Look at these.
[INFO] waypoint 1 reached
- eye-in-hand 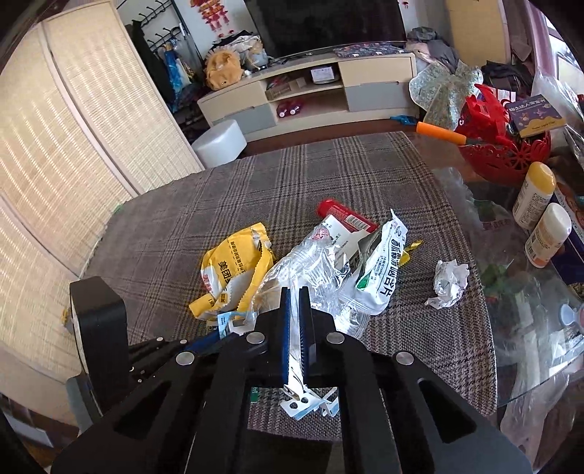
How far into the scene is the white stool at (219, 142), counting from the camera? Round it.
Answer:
122 centimetres
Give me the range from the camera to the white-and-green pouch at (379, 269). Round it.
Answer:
20 centimetres
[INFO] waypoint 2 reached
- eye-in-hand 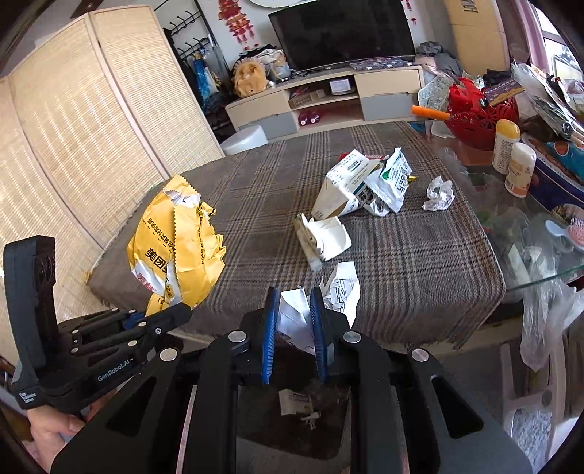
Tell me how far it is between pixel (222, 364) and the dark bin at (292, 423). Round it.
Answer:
51 centimetres
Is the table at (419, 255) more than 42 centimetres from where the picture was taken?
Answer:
No
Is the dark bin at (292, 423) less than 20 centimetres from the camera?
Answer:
No
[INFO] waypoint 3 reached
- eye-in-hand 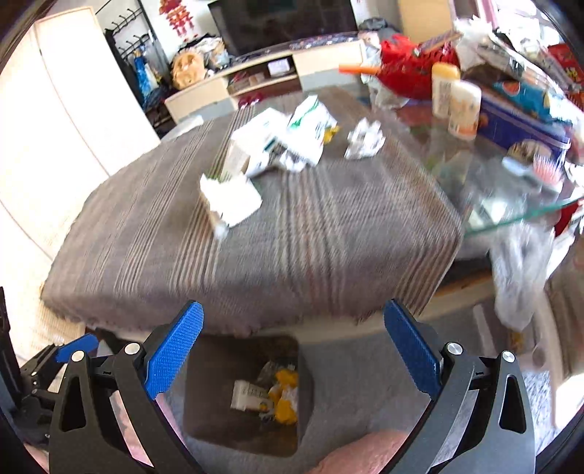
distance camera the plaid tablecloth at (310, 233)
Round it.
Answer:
21 centimetres
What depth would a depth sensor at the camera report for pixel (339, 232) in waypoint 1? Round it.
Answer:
25 centimetres
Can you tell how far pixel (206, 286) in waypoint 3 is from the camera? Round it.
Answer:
21 centimetres
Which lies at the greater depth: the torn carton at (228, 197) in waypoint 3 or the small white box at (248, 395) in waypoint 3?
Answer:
The small white box
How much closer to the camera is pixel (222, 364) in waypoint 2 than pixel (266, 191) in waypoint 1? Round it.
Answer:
36 centimetres
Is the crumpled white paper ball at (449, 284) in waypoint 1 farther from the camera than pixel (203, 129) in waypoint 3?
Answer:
No
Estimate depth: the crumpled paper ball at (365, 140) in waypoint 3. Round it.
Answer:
25 centimetres
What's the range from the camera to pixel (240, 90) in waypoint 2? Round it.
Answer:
140 centimetres
